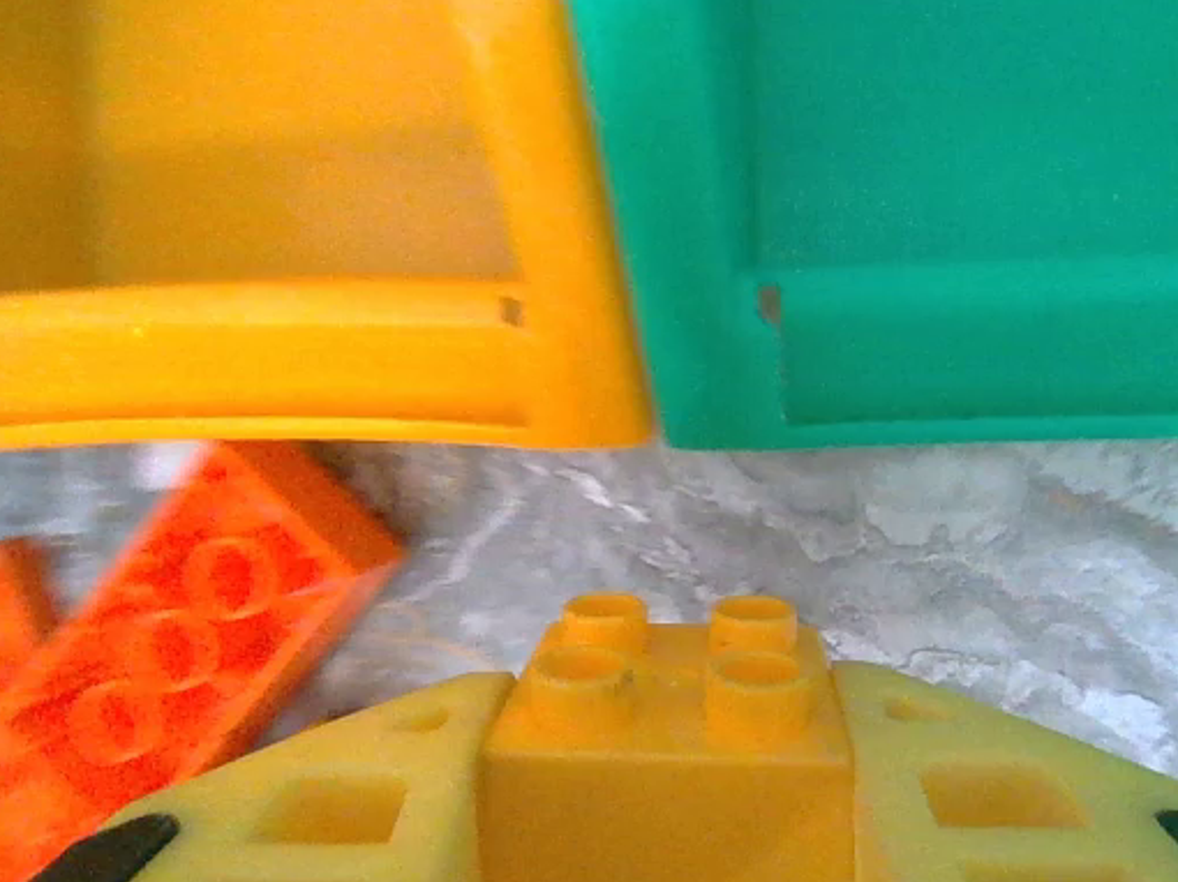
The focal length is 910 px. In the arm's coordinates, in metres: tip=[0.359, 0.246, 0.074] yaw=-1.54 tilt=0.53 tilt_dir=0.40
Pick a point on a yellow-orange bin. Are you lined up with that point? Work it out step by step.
Yellow-orange bin: at (252, 160)
Where the gripper would land: (664, 716)
Error right in the picture ≈ -0.083 m
Error up in the picture ≈ 0.078 m
Picture right, in the arm's axes = (cos(yaw), sin(yaw)) = (cos(-1.54), sin(-1.54)) = (0.031, -1.000)
Picture up, in the arm's axes = (-sin(yaw), cos(yaw)) = (1.000, 0.031)
Move = error right × picture right + error up × picture up = -0.083 × (0.031, -1.000) + 0.078 × (1.000, 0.031) = (0.075, 0.085) m
New position = tip + move = (0.359, 0.246) + (0.075, 0.085) = (0.434, 0.331) m
Length of the move = √(0.075² + 0.085²) = 0.113 m
Lined up (within 0.02 m)? 0.113 ≥ 0.02, so no
